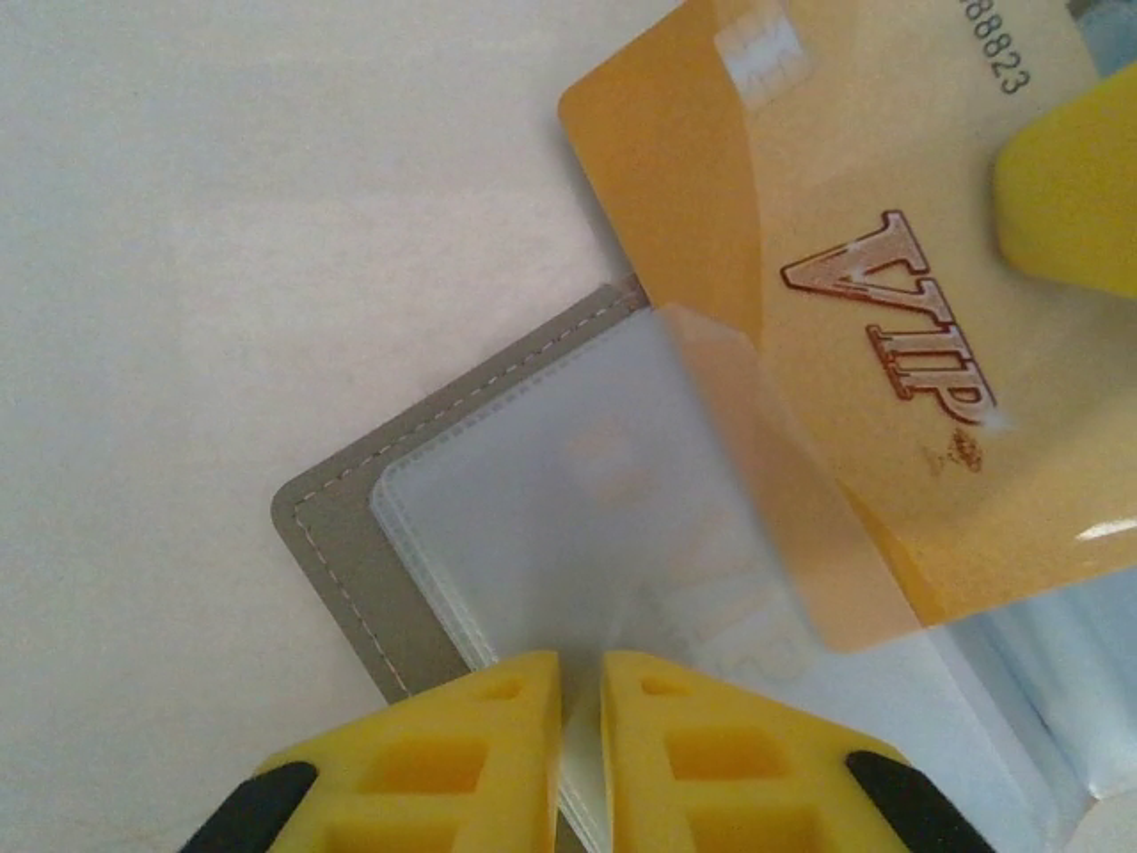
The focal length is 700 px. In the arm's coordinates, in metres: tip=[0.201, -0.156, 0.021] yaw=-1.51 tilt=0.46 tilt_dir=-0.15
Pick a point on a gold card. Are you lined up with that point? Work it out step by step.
Gold card: at (835, 304)
Where the gripper would land: (579, 680)
Error right in the picture ~ 0.030 m
Error up in the picture ~ 0.049 m
Picture right, in the arm's axes = (cos(yaw), sin(yaw)) = (cos(-1.51), sin(-1.51)) = (0.061, -0.998)
Picture up, in the arm's axes = (-sin(yaw), cos(yaw)) = (0.998, 0.061)
Move = error right * picture right + error up * picture up = 0.030 * (0.061, -0.998) + 0.049 * (0.998, 0.061) = (0.051, -0.027) m
Goal = tip + move = (0.201, -0.156) + (0.051, -0.027) = (0.252, -0.183) m
Length of the move = sqrt(0.051**2 + (-0.027)**2) = 0.058 m
Lined up (within 0.02 m)? 0.058 >= 0.02, so no
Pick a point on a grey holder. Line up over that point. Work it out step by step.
Grey holder: at (338, 534)
Where the gripper would land: (579, 680)
Error right in the picture ~ -0.034 m
Error up in the picture ~ 0.020 m
Picture right, in the arm's axes = (cos(yaw), sin(yaw)) = (cos(-1.51), sin(-1.51)) = (0.061, -0.998)
Picture up, in the arm's axes = (-sin(yaw), cos(yaw)) = (0.998, 0.061)
Move = error right * picture right + error up * picture up = -0.034 * (0.061, -0.998) + 0.020 * (0.998, 0.061) = (0.018, 0.035) m
Goal = tip + move = (0.201, -0.156) + (0.018, 0.035) = (0.219, -0.121) m
Length of the move = sqrt(0.018**2 + 0.035**2) = 0.039 m
Already lined up (within 0.02 m)? 0.039 >= 0.02, so no
